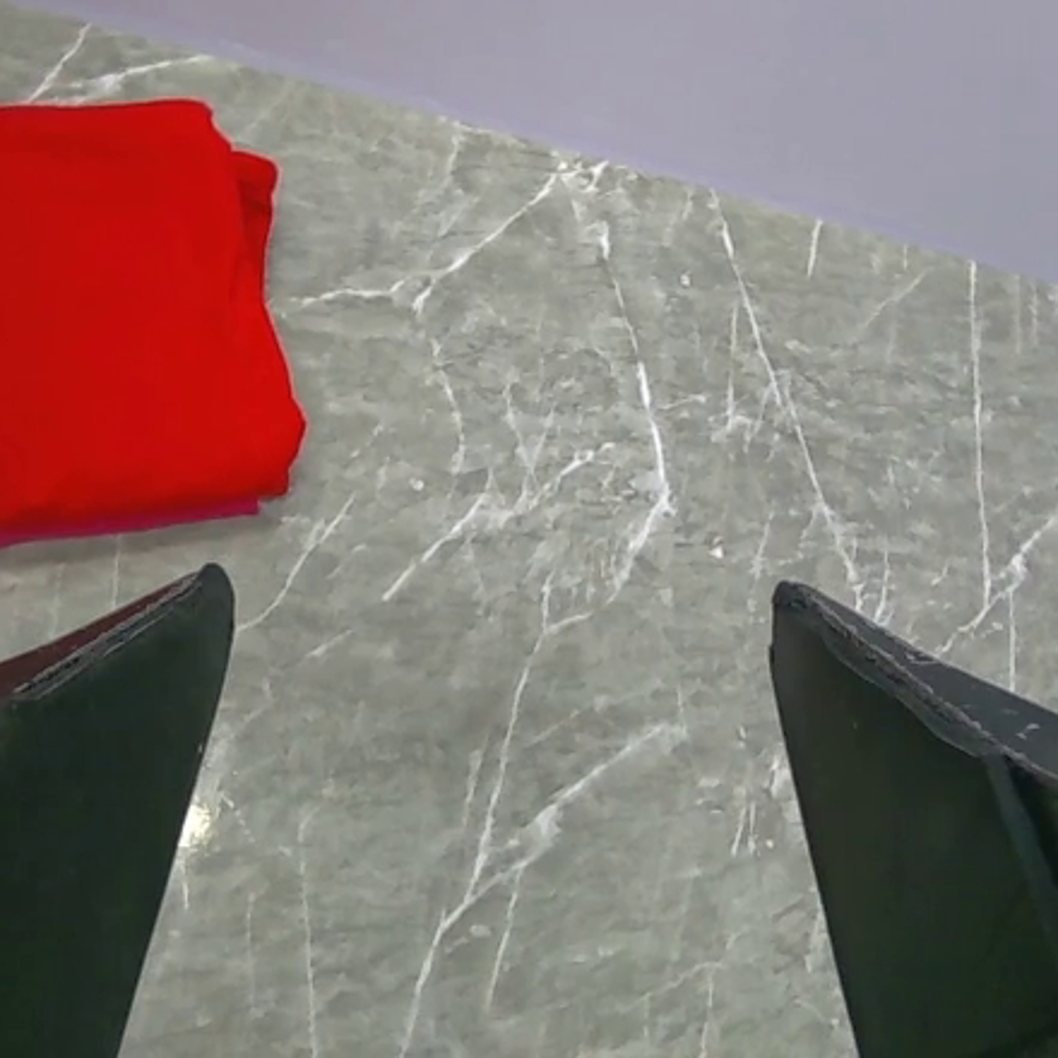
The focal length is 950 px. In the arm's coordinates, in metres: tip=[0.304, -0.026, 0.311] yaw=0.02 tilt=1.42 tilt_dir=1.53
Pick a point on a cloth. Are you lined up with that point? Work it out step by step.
Cloth: at (22, 342)
Going straight down, the gripper lands at: (272, 861)
Offset right in the picture ~ -0.138 m
Offset up in the picture ~ 0.187 m
Picture right, in the arm's axes = (cos(yaw), sin(yaw)) = (cos(0.02), sin(0.02)) = (1.000, 0.020)
Picture up, in the arm's axes = (-sin(yaw), cos(yaw)) = (-0.020, 1.000)
Move = offset right * picture right + offset up * picture up = -0.138 * (1.000, 0.020) + 0.187 * (-0.020, 1.000) = (-0.142, 0.184) m
Goal = tip + move = (0.304, -0.026) + (-0.142, 0.184) = (0.162, 0.158) m
Distance to move = sqrt((-0.142)**2 + 0.184**2) = 0.232 m
Lined up (within 0.02 m)? 0.232 >= 0.02, so no
